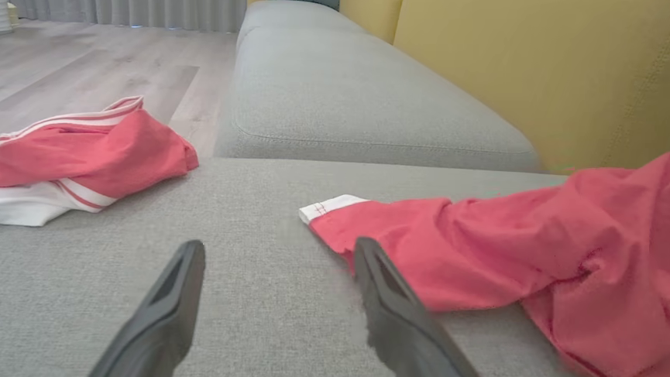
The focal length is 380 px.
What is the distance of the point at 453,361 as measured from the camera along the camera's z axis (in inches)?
2.70

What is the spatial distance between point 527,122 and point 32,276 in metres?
0.839

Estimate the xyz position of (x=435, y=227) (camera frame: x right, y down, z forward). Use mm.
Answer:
(67, 27, 268)

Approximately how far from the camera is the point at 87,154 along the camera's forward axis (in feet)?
0.953

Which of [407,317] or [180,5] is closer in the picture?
[407,317]

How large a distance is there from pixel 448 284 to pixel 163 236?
0.205m

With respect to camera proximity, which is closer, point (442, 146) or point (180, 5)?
point (442, 146)

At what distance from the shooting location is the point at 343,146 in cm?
61.5

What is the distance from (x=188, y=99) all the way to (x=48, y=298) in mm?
1645

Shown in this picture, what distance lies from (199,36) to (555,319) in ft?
11.337

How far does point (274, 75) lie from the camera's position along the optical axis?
812mm

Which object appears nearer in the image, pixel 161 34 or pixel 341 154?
pixel 341 154

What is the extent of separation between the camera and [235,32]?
11.273 feet

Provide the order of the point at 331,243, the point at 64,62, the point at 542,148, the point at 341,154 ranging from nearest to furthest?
the point at 331,243, the point at 341,154, the point at 542,148, the point at 64,62

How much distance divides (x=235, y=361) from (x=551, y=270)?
0.183 m

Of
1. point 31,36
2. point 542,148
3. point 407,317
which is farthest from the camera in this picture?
point 31,36

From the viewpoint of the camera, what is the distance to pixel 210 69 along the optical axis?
2.224 meters

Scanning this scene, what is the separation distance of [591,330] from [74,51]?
112.40 inches

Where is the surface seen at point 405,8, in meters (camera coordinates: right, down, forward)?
(0.257, -0.671, 1.515)

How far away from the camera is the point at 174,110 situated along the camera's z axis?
155.2 cm

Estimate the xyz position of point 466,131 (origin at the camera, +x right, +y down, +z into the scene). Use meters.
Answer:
(0.219, -0.094, 0.688)

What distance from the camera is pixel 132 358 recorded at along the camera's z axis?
6.2cm

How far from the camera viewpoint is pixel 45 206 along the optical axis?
0.271 metres
